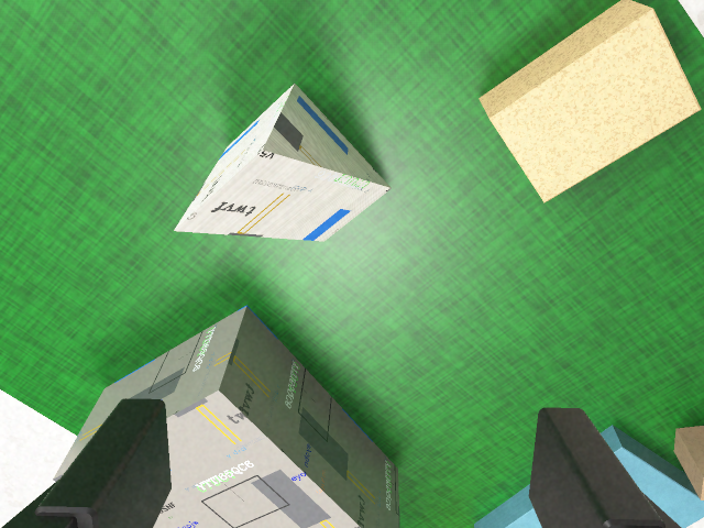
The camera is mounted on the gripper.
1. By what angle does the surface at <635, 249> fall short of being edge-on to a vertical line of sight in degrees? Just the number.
90
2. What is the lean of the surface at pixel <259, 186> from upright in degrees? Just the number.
38
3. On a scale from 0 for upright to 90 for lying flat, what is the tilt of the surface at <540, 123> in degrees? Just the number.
90
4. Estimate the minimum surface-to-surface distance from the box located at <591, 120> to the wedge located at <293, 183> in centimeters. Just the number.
5.1
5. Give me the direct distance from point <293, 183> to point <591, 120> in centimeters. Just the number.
10.9
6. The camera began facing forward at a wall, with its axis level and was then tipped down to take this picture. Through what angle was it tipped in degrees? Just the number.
59
